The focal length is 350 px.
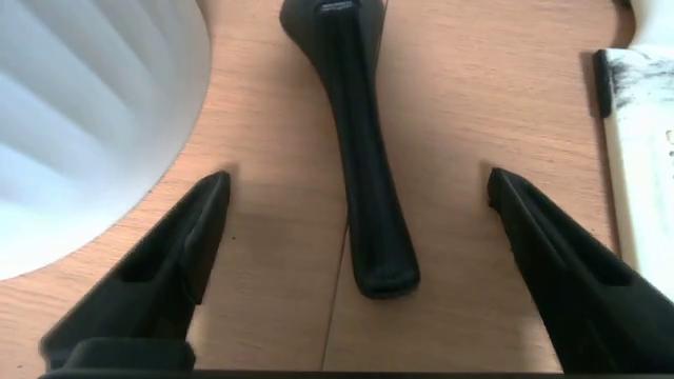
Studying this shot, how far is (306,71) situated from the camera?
0.161m

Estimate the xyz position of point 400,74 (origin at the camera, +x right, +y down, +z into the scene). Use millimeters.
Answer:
(31, -54, 164)

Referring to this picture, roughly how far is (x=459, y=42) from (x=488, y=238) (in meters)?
0.097

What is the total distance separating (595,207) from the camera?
0.460ft

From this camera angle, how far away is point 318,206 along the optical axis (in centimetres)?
14.0

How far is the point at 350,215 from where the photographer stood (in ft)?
0.435

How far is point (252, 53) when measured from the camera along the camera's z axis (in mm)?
165

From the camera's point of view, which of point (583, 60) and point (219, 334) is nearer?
point (219, 334)

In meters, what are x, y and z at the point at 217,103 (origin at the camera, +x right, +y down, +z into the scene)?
(-0.054, -0.039, 0.157)

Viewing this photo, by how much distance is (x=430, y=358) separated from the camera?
0.124 m

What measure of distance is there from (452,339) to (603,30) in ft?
0.544

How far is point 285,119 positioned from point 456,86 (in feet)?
0.266

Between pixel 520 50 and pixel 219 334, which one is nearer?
pixel 219 334

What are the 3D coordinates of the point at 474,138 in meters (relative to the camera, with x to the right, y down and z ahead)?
(0.062, -0.022, 0.153)

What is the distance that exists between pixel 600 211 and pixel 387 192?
0.294ft

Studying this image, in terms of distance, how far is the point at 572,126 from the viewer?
6.04 inches

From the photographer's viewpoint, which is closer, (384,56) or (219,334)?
(219,334)

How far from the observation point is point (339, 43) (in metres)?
0.144

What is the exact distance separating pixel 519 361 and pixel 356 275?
6.6 centimetres

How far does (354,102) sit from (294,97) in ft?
0.106

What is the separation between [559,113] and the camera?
6.15 inches
